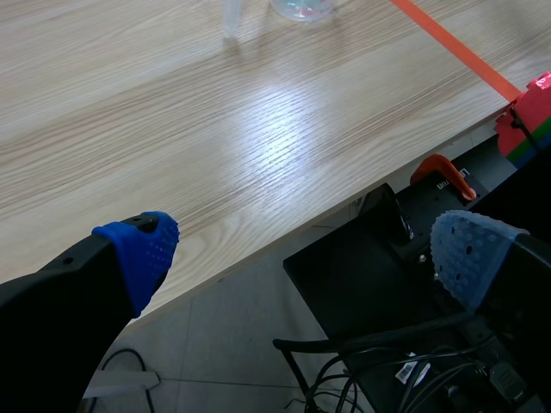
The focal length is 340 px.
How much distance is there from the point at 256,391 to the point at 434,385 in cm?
61.5

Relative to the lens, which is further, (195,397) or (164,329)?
(164,329)

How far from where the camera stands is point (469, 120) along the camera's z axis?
1.011 feet

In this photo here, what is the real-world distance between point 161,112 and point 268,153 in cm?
10.7

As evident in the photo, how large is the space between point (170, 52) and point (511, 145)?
353 millimetres

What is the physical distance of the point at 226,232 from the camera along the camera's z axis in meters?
0.258

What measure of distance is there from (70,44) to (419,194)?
495 mm

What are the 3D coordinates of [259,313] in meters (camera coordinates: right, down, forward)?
(-0.054, 0.294, 0.989)

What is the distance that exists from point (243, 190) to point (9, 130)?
0.217 metres

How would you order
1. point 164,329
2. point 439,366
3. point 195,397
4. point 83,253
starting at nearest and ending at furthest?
point 83,253 < point 439,366 < point 195,397 < point 164,329

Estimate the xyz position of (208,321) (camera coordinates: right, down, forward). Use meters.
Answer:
(-0.202, 0.315, 0.981)

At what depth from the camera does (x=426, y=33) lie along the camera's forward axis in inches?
14.03

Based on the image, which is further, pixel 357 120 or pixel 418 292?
pixel 418 292

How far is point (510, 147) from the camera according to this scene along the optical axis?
0.336 m

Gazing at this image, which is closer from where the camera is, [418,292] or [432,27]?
[432,27]

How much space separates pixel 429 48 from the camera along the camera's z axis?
1.138 feet

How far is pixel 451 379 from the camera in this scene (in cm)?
42.3

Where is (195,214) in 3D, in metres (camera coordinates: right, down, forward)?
(-0.065, 0.001, 0.264)

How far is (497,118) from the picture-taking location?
0.336 meters

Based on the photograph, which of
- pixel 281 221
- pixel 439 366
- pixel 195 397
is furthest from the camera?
pixel 195 397

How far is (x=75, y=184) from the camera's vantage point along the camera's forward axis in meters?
0.273

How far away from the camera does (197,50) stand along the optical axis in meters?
0.340

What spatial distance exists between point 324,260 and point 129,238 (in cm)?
42.6
